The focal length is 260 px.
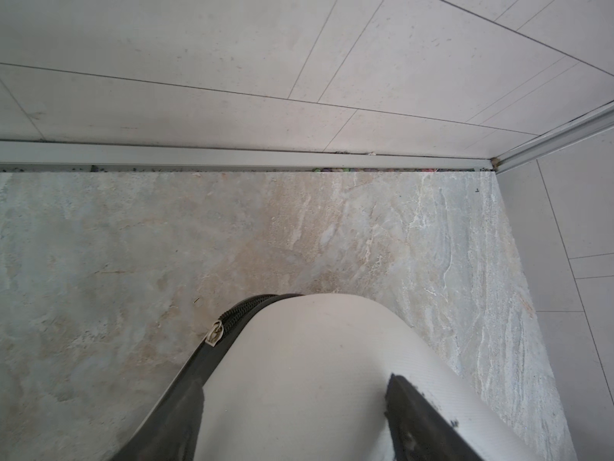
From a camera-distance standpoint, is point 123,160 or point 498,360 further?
point 498,360

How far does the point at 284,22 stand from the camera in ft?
0.686

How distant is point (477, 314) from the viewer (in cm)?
45.7

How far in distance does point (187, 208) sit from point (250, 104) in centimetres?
12.4

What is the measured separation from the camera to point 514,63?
1.087ft

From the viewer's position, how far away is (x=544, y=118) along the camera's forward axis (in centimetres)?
49.8

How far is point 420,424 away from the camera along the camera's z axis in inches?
2.76

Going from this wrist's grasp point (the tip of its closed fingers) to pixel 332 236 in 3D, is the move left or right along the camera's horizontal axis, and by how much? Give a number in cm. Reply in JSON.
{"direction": "right", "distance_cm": 4.0}

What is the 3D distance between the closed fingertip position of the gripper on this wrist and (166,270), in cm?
21.1

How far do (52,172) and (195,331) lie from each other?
0.631ft

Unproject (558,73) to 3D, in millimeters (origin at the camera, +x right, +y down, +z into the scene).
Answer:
(333, -194, 373)

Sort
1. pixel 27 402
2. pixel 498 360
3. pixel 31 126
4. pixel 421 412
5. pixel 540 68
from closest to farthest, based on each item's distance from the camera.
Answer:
pixel 421 412 < pixel 27 402 < pixel 31 126 < pixel 540 68 < pixel 498 360

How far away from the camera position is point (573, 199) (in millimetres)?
566

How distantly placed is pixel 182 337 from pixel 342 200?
255 mm

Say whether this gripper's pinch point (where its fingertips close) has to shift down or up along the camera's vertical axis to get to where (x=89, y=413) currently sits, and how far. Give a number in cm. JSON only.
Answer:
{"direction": "down", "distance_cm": 8.9}

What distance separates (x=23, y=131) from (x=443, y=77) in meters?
0.438

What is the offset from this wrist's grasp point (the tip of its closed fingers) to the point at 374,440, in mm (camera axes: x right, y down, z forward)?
(32, 20, 6)

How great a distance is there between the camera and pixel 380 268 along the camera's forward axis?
378mm

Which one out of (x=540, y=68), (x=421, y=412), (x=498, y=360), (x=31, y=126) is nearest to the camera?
(x=421, y=412)

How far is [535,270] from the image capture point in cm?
62.2

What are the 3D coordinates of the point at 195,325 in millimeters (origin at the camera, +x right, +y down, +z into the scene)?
(-114, 91, 251)

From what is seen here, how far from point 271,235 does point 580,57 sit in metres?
0.437

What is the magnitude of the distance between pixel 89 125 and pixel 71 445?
265 mm

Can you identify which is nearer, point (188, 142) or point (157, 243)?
point (157, 243)

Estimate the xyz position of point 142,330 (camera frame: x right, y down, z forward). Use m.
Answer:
(-0.155, 0.088, 0.232)

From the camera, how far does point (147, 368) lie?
22.6cm

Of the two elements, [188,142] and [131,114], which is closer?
[131,114]
